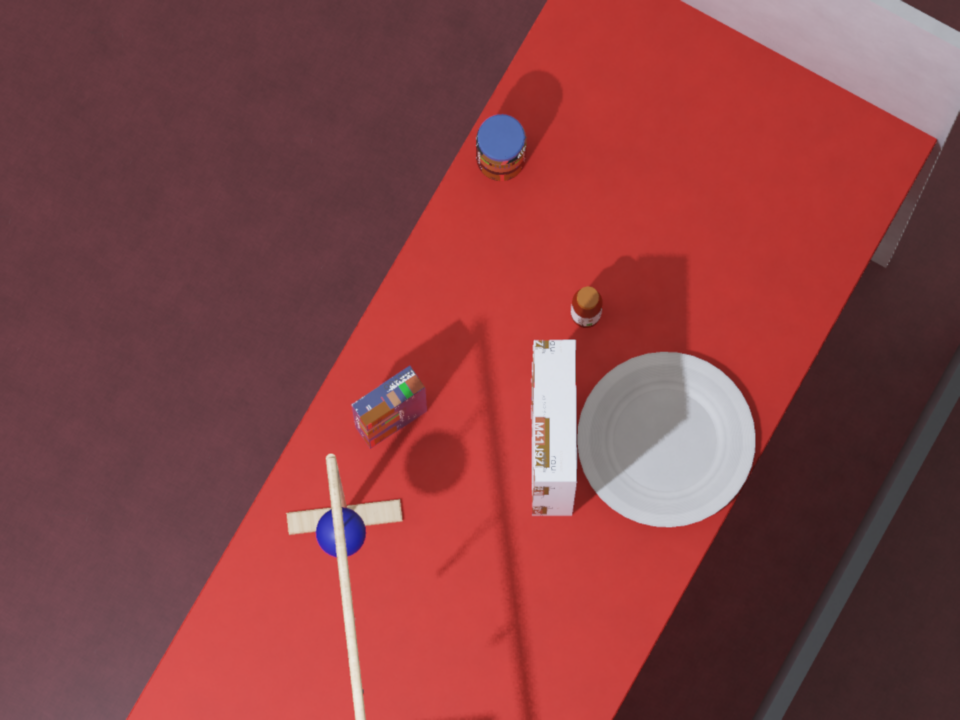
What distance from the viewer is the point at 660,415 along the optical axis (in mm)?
5305

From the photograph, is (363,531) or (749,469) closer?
(363,531)

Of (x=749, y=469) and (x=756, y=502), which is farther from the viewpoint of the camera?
(x=756, y=502)

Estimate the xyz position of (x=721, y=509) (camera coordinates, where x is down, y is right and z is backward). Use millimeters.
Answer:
(210, 340, -5282)

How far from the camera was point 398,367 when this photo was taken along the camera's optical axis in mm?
5324

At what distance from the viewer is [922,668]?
19.812 feet

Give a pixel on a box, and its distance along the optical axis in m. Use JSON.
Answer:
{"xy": [553, 427], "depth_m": 5.019}

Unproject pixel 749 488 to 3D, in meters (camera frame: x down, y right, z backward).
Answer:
(0.209, 0.438, -6.098)

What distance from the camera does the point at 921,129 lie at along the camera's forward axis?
17.679 feet

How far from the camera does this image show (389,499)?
17.341 feet

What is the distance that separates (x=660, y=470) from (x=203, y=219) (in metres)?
1.21

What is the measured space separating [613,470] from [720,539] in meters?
0.83

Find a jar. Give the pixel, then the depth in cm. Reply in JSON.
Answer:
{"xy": [501, 147], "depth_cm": 526.5}

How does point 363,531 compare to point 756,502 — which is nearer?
point 363,531

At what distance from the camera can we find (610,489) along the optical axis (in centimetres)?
527.4

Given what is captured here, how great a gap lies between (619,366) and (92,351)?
1182 millimetres

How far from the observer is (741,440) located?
5.29 metres

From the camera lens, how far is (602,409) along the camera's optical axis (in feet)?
17.38

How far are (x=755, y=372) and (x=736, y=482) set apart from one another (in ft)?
0.54
